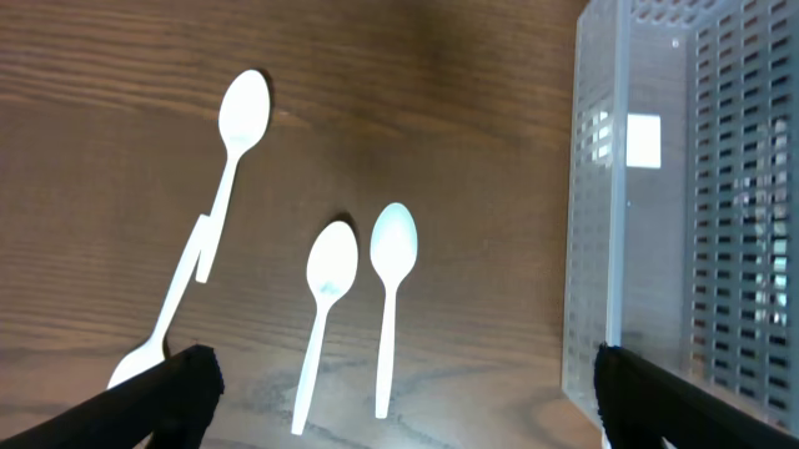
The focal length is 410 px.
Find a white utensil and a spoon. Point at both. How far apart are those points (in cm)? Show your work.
White utensil: at (333, 251), depth ~ 31.3 cm
Spoon: at (245, 107), depth ~ 31.7 cm
Gap across the image ~ 13.3 cm
Depth gap = 31.7 - 31.3 = 0.4 cm
Total distance = sqrt(gap across the image**2 + depth gap**2) = sqrt(13.3**2 + 0.4**2) = 13.3 cm
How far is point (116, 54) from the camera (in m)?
0.32
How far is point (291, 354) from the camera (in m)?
0.32
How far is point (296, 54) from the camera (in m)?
0.33
